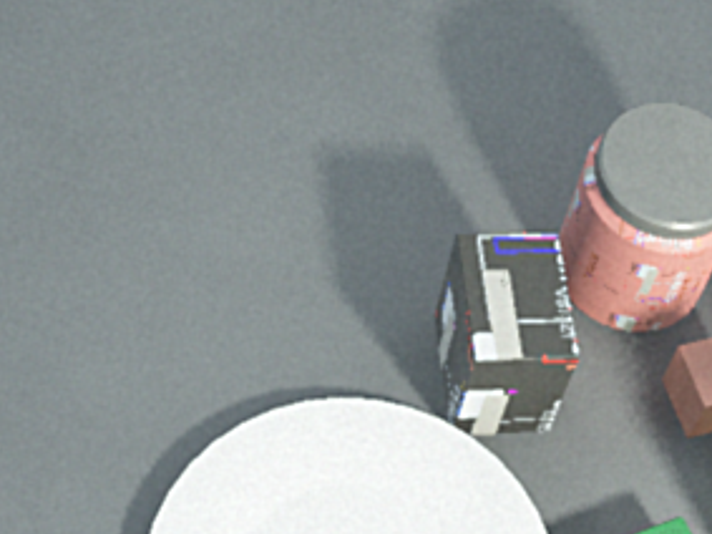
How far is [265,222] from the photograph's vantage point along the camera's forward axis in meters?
1.05

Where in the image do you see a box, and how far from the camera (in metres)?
(504, 333), 0.930 metres

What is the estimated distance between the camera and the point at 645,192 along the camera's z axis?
0.95 metres

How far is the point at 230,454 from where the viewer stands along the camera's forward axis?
959 millimetres

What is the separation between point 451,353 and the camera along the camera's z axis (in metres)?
0.98
